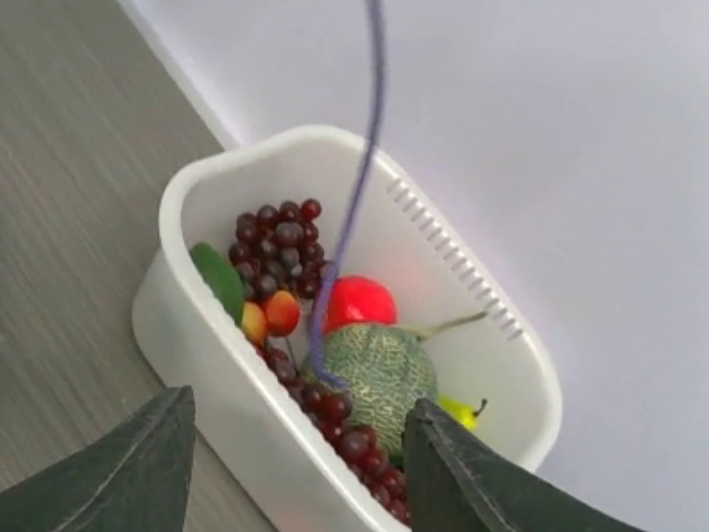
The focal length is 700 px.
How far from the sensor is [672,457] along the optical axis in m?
0.611

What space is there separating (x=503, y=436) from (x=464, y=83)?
12.03 inches

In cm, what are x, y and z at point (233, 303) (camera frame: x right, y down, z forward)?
(-9.1, 2.9, 52.0)

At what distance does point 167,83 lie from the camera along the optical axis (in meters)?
0.771

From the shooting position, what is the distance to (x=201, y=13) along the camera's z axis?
0.779 metres

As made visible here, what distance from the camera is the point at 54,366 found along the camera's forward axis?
0.517 m

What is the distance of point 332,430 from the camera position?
0.497 m

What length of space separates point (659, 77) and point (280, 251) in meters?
0.325

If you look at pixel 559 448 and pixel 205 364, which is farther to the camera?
pixel 559 448

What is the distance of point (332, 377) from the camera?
548 mm

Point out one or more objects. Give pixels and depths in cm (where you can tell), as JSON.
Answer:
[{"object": "cable", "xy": [378, 74]}, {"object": "white bin", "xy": [224, 378], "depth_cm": 48.2}, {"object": "melon", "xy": [378, 375], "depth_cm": 54.8}]

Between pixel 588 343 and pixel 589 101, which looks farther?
pixel 588 343

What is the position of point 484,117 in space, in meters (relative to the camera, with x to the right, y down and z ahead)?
(0.111, -0.127, 0.626)

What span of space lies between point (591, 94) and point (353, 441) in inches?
12.86

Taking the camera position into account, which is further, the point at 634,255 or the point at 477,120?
the point at 477,120

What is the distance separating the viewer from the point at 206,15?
77.5cm

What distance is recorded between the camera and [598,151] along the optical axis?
22.77 inches

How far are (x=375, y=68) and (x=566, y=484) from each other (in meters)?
0.438
